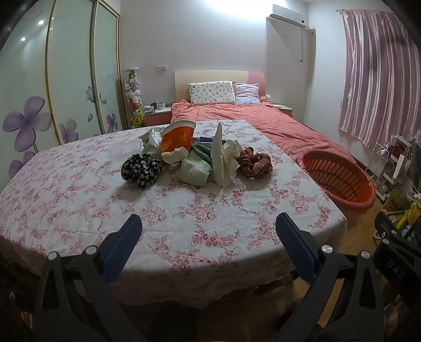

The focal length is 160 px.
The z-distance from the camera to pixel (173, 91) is 2.21 m.
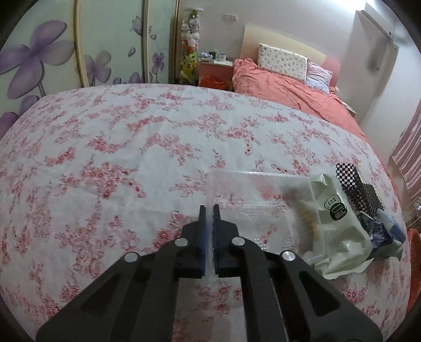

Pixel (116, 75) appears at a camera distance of 0.85 m.
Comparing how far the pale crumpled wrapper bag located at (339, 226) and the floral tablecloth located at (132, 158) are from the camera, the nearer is the pale crumpled wrapper bag.
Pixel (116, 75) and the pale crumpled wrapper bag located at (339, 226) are 1.31 m apart.
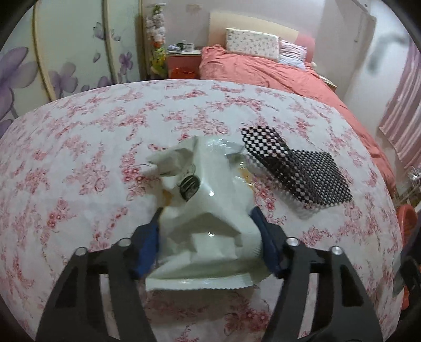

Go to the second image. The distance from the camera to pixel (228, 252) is 0.07 m.
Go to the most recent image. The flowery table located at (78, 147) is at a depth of 0.16 m.
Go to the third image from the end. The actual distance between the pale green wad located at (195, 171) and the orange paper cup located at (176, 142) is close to 0.08 m.
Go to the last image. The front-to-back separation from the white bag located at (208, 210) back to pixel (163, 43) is 1.33 m.
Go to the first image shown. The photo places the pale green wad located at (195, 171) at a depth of 0.30 m.
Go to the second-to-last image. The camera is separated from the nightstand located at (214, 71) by 1.61 m.
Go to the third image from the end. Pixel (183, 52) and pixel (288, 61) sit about 1.87 m from each other.
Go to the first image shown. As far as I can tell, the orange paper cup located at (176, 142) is 0.32 m from the camera.
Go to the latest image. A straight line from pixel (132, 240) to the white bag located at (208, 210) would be 0.05 m long.
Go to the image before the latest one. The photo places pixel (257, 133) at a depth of 0.23 m.
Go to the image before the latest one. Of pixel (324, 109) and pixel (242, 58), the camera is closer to pixel (324, 109).
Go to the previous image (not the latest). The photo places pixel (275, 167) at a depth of 0.19 m.
